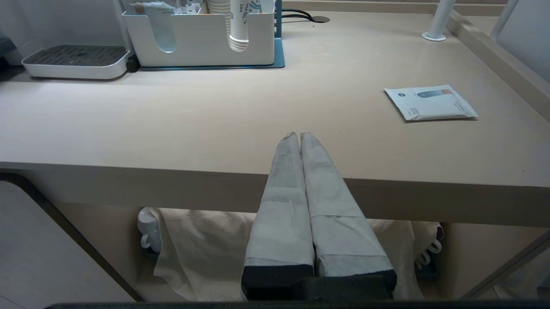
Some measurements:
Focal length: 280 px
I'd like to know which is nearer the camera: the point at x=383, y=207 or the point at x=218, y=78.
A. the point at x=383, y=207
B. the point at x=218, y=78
A.
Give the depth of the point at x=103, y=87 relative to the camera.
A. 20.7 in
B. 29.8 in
A.
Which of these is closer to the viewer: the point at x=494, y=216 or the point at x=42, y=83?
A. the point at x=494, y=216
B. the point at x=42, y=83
A.
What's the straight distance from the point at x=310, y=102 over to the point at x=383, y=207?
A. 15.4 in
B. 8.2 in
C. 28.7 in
B.
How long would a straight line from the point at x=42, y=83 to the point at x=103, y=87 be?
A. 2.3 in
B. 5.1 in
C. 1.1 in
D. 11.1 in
B.
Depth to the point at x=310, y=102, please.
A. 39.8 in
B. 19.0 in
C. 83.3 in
B.
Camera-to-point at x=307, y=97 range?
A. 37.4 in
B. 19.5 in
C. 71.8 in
B.
